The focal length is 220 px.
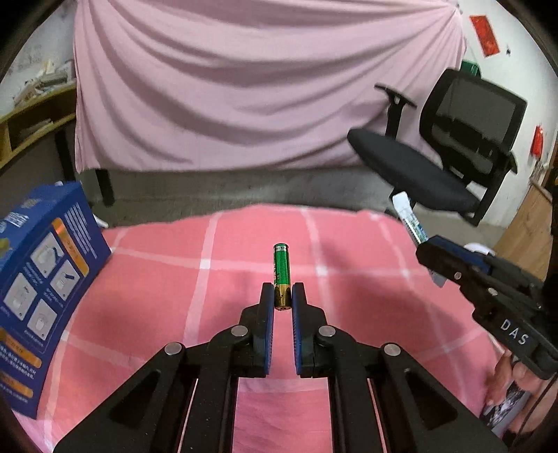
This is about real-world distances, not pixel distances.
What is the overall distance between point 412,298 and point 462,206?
46.4 centimetres

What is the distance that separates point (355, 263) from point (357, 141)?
0.58 meters

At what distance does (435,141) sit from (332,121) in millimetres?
480

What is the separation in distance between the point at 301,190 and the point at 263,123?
1.438 feet

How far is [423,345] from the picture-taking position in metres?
0.13

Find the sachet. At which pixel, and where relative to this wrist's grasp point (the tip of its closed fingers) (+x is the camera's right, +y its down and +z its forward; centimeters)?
(409,219), offset (10.0, -4.7, 1.3)

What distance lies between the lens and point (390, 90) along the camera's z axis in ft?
2.00

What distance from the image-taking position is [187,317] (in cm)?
13.2

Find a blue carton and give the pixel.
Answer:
[42, 278]

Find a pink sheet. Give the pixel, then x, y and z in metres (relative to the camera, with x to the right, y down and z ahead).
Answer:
(261, 87), at (-0.071, -0.573, 0.683)

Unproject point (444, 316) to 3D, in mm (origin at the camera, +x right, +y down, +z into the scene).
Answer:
(167, 82, 158)

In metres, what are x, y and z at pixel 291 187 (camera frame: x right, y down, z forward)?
(0.060, -0.246, 1.096)

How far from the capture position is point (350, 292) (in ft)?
0.58

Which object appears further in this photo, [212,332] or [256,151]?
[256,151]

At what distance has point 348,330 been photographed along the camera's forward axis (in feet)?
0.49

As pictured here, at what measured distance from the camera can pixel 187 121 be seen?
0.70 m

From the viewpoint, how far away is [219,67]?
590 millimetres

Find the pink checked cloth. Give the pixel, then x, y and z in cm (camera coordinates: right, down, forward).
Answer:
[209, 278], at (-5.7, 3.5, 16.3)

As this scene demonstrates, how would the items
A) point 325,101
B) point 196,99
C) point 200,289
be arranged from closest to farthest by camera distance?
point 200,289 < point 196,99 < point 325,101

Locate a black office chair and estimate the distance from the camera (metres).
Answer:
[453, 150], 0.618 metres

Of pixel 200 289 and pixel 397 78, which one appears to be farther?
pixel 397 78

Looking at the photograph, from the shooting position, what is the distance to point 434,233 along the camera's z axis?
1.18 meters
